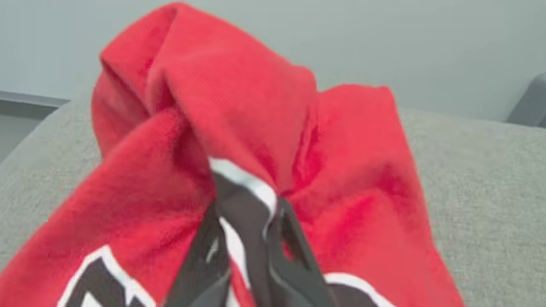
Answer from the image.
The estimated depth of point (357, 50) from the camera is 56.1cm.
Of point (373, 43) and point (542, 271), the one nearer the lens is point (542, 271).
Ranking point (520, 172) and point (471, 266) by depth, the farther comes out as point (520, 172).
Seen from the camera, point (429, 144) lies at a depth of 26.3cm.
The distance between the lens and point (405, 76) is 57.9cm.
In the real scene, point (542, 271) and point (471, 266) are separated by 3.4cm, point to point.
